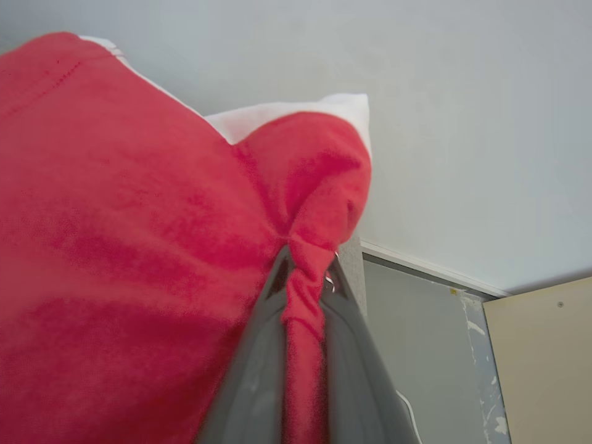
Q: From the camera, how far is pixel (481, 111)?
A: approximately 34.9 cm
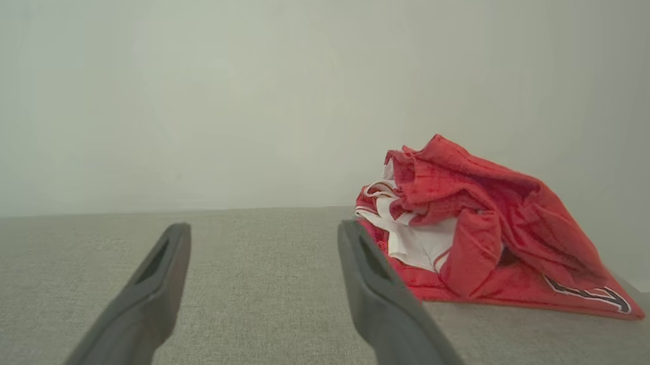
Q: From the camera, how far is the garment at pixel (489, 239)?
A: approximately 27.5 cm
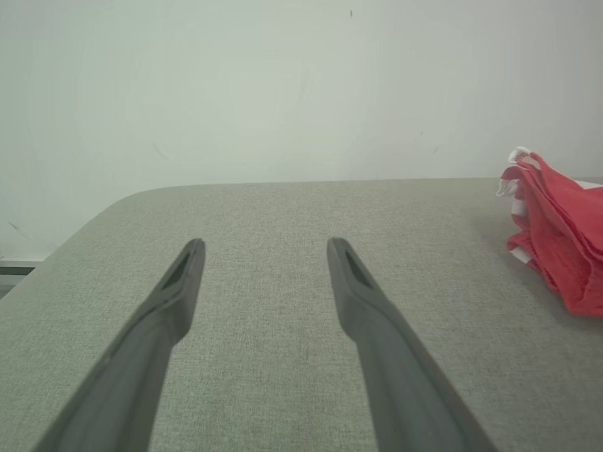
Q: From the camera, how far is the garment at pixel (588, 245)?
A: approximately 23.6 cm
